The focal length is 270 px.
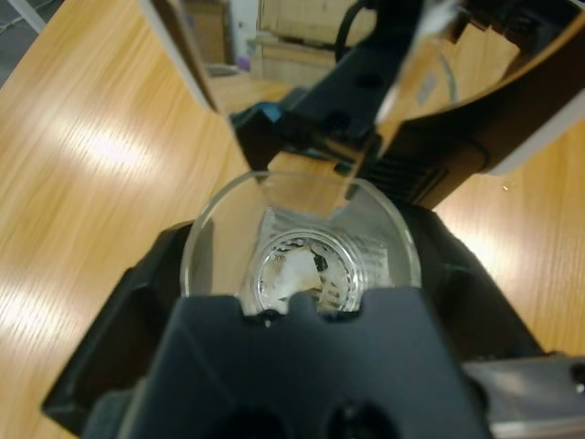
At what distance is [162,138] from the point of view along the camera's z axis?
9.00 inches

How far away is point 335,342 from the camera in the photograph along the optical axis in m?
0.048

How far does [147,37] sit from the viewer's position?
25.9cm

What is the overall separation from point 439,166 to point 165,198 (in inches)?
7.78

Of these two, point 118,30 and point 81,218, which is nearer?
point 81,218

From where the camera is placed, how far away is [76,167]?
0.747ft

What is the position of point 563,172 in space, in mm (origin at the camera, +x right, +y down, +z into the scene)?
(193, -47, 194)

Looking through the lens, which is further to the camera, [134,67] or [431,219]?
[134,67]

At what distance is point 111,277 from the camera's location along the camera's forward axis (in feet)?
0.658

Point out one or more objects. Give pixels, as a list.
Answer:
- clear glass tumbler (302, 265)

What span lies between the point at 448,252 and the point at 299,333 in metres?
0.058

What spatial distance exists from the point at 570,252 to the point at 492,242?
0.171 feet

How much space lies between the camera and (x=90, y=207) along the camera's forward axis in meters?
0.217

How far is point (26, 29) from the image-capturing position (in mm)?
1328

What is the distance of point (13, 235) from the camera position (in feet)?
0.709

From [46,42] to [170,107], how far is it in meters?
0.183

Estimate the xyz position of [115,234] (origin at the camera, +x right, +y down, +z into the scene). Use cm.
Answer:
(-14.2, -0.2, 20.9)

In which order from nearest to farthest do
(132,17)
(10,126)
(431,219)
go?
(431,219) → (10,126) → (132,17)
